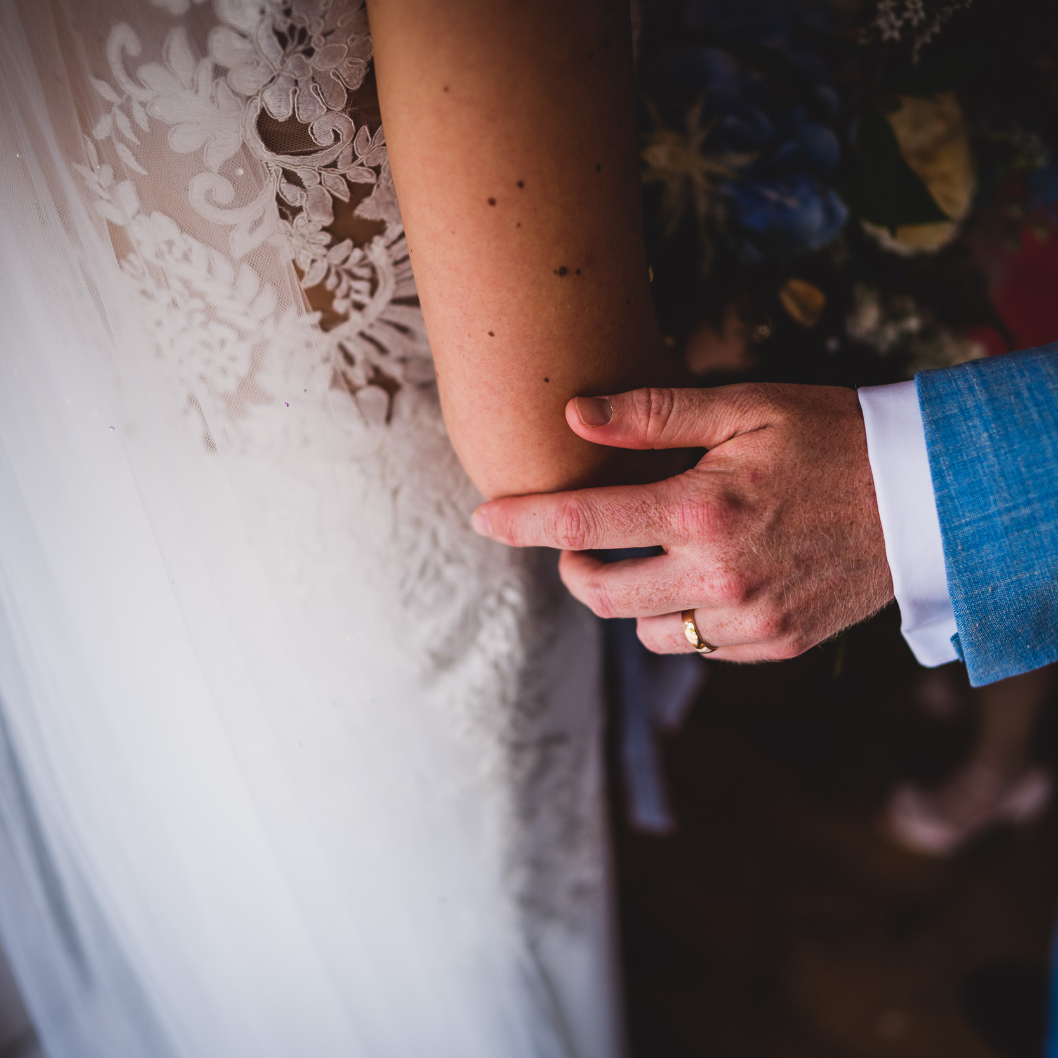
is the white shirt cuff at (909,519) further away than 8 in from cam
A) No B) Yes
B
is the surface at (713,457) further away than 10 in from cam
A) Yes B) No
A
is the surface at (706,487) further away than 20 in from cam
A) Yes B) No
B
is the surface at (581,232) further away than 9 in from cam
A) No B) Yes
B
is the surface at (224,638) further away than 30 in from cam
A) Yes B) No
B
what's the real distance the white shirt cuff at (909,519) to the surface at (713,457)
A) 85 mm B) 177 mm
A
